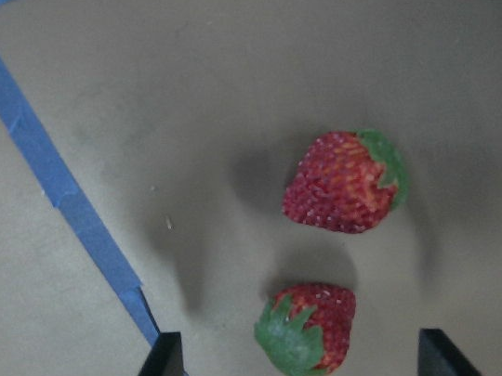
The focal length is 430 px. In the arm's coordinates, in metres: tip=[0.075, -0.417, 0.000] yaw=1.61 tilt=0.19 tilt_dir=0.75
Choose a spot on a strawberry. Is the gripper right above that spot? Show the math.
Strawberry: pixel (351, 179)
Going straight down, the gripper lands at: (298, 344)
Gap right in the image ≈ 0.012 m
Gap up in the image ≈ 0.068 m
Image right, in the arm's axes = (cos(yaw), sin(yaw)) = (cos(1.61), sin(1.61)) = (-0.039, 0.999)
Image up, in the arm's axes = (-sin(yaw), cos(yaw)) = (-0.999, -0.039)
Move = gap right * image right + gap up * image up = 0.012 * (-0.039, 0.999) + 0.068 * (-0.999, -0.039) = (-0.068, 0.009) m
New position = tip + move = (0.075, -0.417) + (-0.068, 0.009) = (0.007, -0.408) m
Length of the move = sqrt((-0.068)^2 + 0.009^2) = 0.069 m
Lined up (within 0.02 m)? 0.069 >= 0.02, so no
